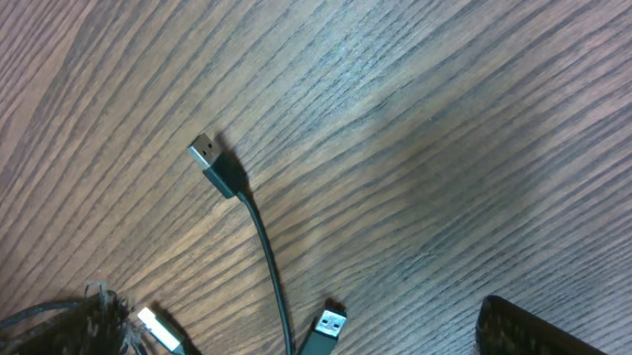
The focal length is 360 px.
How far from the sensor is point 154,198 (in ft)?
0.618

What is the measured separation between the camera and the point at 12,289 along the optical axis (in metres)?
0.223

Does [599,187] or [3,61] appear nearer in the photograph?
[599,187]

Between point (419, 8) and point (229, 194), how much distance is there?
0.114 metres

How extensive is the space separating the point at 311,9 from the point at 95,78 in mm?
120

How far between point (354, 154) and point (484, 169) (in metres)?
0.055

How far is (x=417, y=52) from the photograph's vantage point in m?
0.149

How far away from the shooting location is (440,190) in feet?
0.513

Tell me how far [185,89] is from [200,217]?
6.5 centimetres

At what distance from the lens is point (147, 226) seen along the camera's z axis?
0.192 meters

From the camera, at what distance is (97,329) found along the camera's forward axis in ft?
0.259

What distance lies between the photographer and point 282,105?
0.542 ft

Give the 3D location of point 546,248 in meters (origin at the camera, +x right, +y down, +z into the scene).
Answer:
(0.096, 0.030, 0.151)

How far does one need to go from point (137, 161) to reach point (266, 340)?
11.7 centimetres

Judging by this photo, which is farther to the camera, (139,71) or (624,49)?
(139,71)

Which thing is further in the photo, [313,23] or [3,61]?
[3,61]

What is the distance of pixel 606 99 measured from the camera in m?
0.138

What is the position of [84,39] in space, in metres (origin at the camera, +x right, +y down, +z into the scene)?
(-0.121, -0.072, 0.182)

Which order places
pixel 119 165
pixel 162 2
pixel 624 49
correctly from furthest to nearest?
1. pixel 119 165
2. pixel 162 2
3. pixel 624 49

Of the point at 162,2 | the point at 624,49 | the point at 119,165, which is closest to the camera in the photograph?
the point at 624,49

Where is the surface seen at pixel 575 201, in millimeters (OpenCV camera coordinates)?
(104, 10, 146)

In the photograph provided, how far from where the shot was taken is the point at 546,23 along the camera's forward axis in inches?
5.43

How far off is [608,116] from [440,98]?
0.202ft
